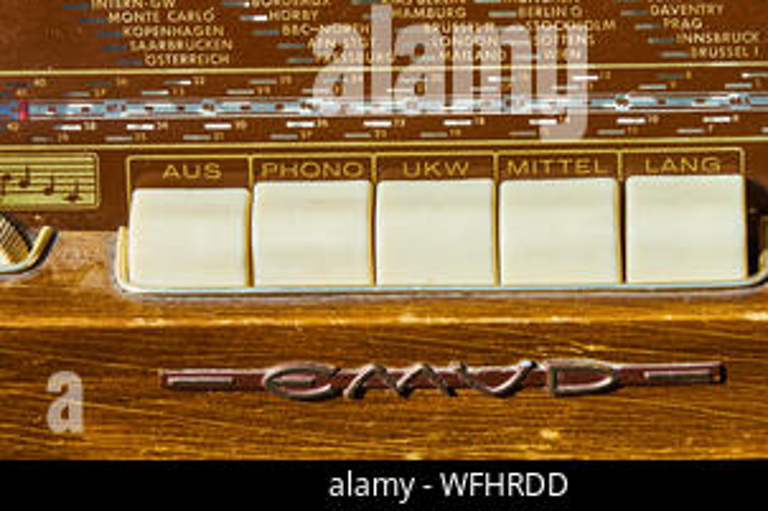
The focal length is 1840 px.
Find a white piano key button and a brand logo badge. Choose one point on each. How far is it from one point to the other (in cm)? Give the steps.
White piano key button: at (189, 237), depth: about 35.6 cm
Brand logo badge: at (441, 380), depth: about 35.4 cm
Difference in the image plane: about 5.6 cm
Depth difference = 35.6 - 35.4 = 0.2 cm
Total distance = sqrt(difference in the image plane^2 + depth difference^2) = sqrt(5.6^2 + 0.2^2) = 5.6 cm
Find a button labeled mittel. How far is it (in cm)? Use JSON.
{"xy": [560, 232], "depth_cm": 35.3}
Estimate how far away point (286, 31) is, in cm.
36.2
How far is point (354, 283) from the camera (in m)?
0.355
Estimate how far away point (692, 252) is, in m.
0.352
